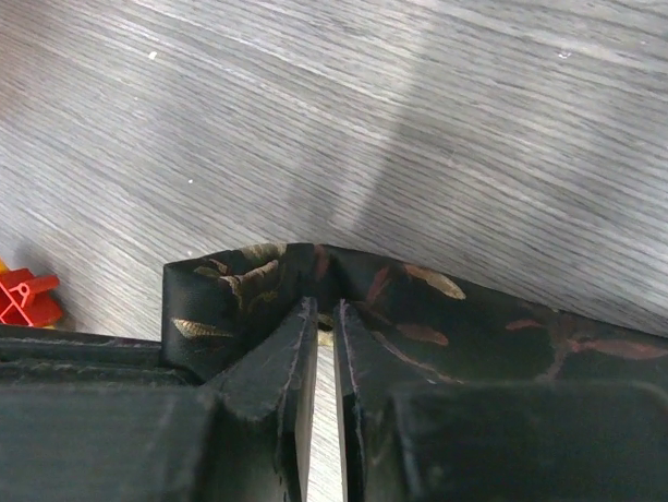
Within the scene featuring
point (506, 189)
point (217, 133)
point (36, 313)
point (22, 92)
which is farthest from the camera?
point (36, 313)

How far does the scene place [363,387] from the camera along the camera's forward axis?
7.9 cm

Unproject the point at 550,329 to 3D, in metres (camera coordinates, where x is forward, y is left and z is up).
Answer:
(0.130, -0.060, -0.022)

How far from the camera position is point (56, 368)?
3.62 inches

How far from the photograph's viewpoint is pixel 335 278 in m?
0.156

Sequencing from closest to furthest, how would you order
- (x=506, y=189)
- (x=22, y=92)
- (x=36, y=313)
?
(x=506, y=189)
(x=22, y=92)
(x=36, y=313)

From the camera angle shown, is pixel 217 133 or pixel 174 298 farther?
pixel 217 133

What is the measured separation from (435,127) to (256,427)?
0.342 feet

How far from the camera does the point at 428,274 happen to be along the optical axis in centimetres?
14.4

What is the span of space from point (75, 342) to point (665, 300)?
0.140m

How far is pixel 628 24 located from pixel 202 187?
0.450 ft

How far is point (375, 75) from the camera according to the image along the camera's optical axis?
13.2 centimetres

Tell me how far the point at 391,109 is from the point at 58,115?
15.0 centimetres

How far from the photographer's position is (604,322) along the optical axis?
0.126 metres

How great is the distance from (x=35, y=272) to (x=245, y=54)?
18.1cm

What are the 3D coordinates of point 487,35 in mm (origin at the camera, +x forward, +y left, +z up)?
(116, -38, 53)

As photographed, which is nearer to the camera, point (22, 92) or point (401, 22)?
point (401, 22)

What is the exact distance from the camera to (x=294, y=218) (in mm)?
161

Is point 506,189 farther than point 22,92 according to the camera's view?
No

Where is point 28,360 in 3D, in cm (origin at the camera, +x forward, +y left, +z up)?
(9.2, 6.0, -2.2)

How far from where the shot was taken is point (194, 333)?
109 millimetres

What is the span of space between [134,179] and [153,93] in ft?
0.123

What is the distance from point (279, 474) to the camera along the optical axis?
6.7 centimetres
